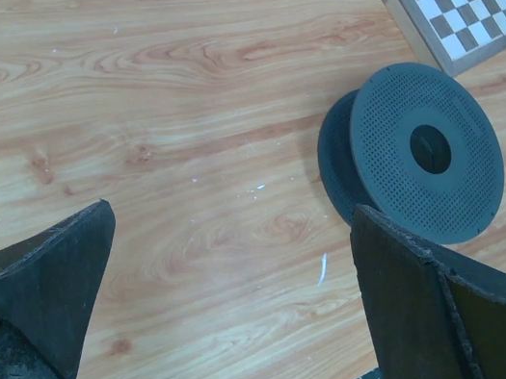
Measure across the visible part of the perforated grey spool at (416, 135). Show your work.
Actual size ≈ 19.5 cm
Edges: (383, 68), (469, 239)
Size in the image = √((469 − 383)² + (239 − 68)²) = 191 px
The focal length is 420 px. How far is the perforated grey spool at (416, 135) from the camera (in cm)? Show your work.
Distance from the camera = focal length × actual size / size in the image = 420 × 19.5 / 191 = 42.9 cm
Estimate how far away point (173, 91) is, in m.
0.430
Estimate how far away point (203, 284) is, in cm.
38.7
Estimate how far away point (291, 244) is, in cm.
42.6
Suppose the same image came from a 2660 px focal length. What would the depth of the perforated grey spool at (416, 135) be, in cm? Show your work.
Distance from the camera = focal length × actual size / size in the image = 2660 × 19.5 / 191 = 271.6 cm
